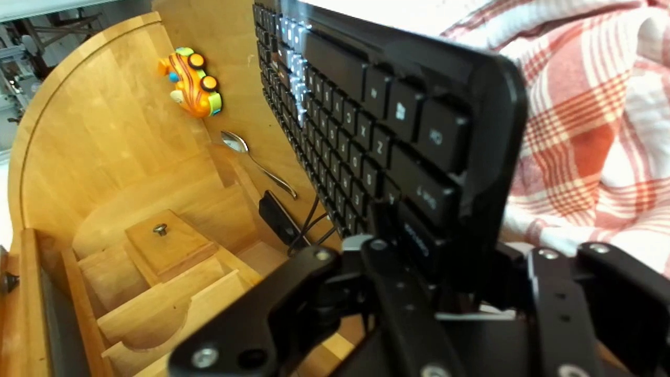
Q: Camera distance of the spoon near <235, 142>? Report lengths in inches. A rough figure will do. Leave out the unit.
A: 28
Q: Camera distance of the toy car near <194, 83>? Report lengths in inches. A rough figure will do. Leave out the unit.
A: 26
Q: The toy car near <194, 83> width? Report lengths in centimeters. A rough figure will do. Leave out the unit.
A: 8
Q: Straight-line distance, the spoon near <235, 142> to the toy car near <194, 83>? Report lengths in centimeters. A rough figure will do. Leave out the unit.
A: 12
